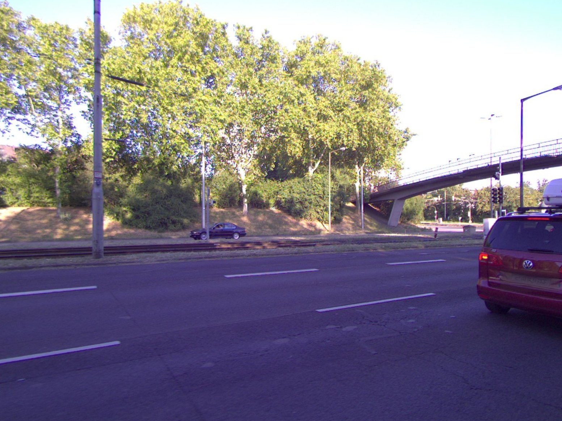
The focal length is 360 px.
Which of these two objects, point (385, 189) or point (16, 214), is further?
point (385, 189)

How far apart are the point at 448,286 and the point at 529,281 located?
2420 millimetres

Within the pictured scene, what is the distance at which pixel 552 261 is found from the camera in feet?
15.8

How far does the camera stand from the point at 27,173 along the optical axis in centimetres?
3488

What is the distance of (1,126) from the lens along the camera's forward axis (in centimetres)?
3349

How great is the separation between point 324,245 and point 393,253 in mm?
3063

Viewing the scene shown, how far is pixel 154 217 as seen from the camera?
35.9 metres

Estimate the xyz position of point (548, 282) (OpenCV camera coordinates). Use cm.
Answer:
(356, 92, 479)

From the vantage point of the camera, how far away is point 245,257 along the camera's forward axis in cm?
1113

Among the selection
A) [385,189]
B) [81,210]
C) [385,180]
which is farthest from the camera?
[385,180]

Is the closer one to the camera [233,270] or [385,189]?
[233,270]

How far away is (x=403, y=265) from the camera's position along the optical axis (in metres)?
10.2

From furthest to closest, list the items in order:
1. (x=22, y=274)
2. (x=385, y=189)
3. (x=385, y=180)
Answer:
(x=385, y=180) > (x=385, y=189) > (x=22, y=274)

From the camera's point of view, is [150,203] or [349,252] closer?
[349,252]

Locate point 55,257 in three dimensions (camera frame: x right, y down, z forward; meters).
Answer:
(-6.45, 1.31, 10.10)

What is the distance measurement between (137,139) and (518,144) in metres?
37.5

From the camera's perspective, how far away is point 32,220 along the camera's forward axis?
31.1m

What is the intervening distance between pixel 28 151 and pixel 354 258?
39069mm

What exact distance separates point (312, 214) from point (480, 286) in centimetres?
4189

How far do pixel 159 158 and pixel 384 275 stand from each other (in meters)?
34.4

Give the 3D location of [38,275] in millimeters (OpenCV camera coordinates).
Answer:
(-5266, 1349, 7631)

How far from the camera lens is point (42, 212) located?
1287 inches

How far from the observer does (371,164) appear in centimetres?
6523
